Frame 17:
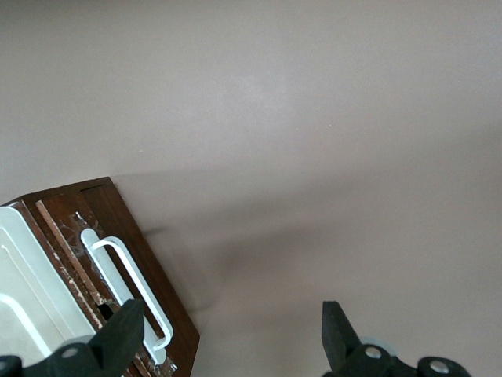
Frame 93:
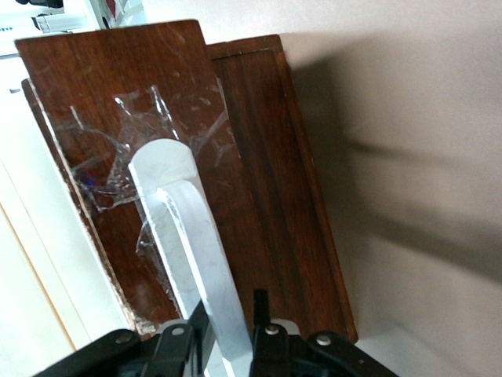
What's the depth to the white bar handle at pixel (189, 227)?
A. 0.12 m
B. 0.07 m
A.
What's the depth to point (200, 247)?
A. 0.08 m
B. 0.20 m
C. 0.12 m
C.
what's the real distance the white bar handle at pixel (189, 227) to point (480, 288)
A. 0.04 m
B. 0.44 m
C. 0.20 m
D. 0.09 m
C.
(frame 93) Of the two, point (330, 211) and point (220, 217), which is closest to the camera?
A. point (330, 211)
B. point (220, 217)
B.
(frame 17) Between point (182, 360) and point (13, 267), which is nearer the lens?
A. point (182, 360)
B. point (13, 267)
B.
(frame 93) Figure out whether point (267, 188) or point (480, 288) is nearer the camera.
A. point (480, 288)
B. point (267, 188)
A.
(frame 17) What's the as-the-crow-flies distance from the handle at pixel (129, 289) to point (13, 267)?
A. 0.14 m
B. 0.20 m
A.
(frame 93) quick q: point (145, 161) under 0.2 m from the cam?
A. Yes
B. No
A.
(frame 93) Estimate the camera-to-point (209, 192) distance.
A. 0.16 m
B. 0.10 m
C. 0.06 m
A.
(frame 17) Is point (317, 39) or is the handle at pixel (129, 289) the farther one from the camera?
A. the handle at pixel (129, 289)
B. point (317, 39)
B.
